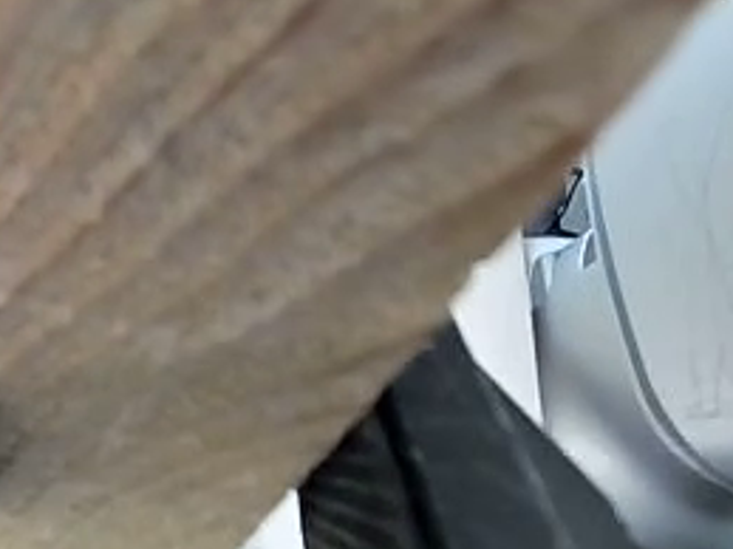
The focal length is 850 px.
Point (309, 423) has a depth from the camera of 6.6 centimetres.
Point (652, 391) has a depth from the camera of 21.6 centimetres.
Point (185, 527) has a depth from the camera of 7.8 centimetres.
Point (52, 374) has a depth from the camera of 6.4 centimetres.
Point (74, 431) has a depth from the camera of 6.8 centimetres.
